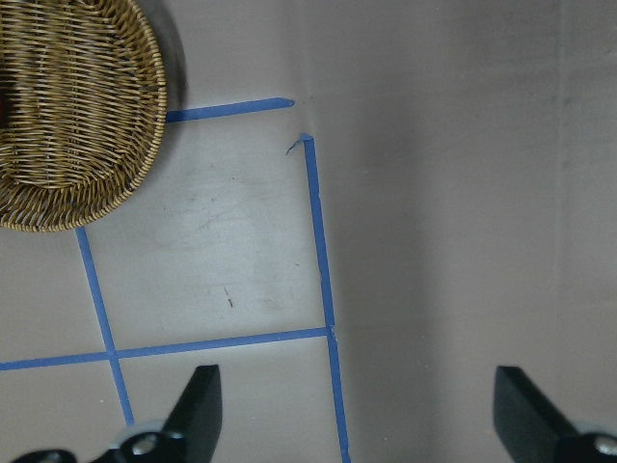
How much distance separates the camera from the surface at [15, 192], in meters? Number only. 0.419
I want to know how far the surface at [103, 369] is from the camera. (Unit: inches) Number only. 19.3
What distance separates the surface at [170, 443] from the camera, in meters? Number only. 0.098
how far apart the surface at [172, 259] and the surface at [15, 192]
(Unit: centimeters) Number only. 15.5
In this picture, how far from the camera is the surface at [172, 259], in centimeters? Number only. 45.6
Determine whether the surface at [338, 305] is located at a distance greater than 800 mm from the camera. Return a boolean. False
